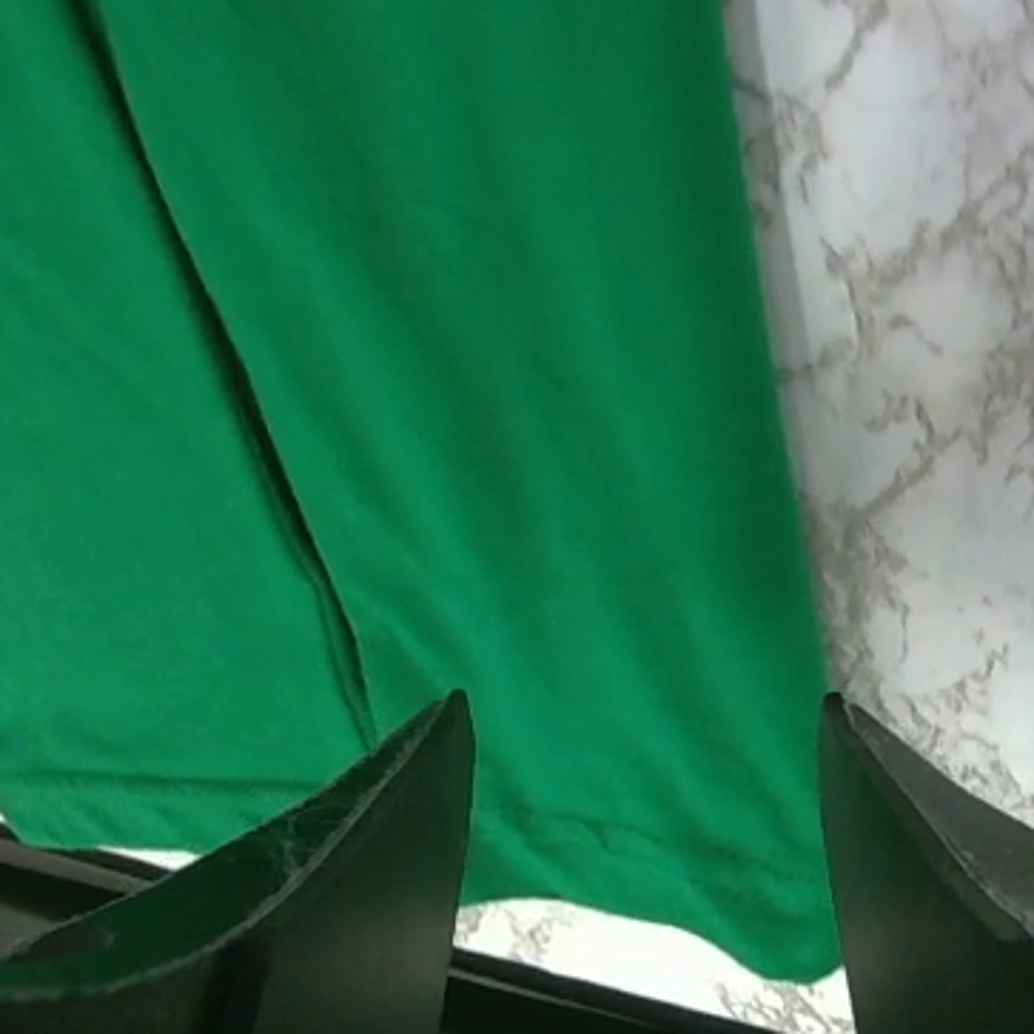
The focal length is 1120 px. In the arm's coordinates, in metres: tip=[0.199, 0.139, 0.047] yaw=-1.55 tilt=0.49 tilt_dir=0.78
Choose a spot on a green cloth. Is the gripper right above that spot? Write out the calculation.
Green cloth: at (257, 300)
Spot straight below the gripper: (719, 599)
Error right in the picture ≈ -0.074 m
Error up in the picture ≈ 0.043 m
Picture right, in the arm's axes = (cos(yaw), sin(yaw)) = (cos(-1.55), sin(-1.55)) = (0.021, -1.000)
Picture up, in the arm's axes = (-sin(yaw), cos(yaw)) = (1.000, 0.021)
Move = error right × picture right + error up × picture up = -0.074 × (0.021, -1.000) + 0.043 × (1.000, 0.021) = (0.041, 0.075) m
Target = tip + move = (0.199, 0.139) + (0.041, 0.075) = (0.240, 0.214) m
Length of the move = √(0.041² + 0.075²) = 0.085 m
Lined up (within 0.02 m)? 0.085 ≥ 0.02, so no
